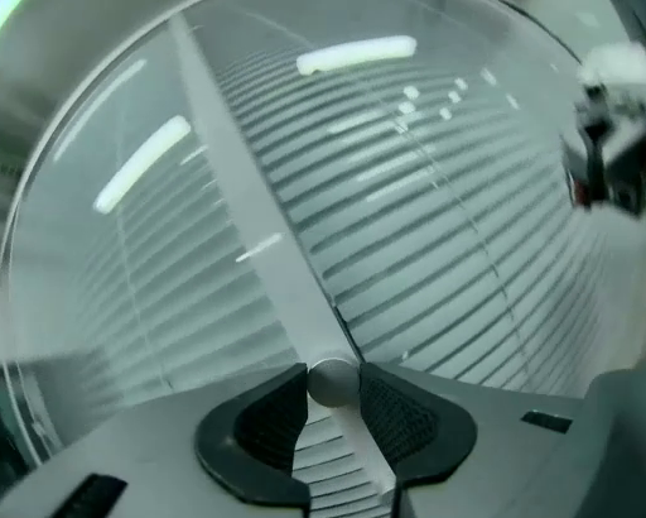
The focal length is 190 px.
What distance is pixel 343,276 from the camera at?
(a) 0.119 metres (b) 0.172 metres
(b) 0.172 metres

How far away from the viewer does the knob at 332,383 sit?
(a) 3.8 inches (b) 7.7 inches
(a) 3.8 inches

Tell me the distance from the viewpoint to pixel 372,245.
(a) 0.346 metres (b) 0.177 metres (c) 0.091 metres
(b) 0.177 metres

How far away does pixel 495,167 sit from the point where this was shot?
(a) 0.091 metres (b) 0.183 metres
(b) 0.183 metres

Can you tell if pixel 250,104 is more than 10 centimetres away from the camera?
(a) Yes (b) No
(a) Yes

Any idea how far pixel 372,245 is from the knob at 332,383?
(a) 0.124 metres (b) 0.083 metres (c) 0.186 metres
(a) 0.124 metres

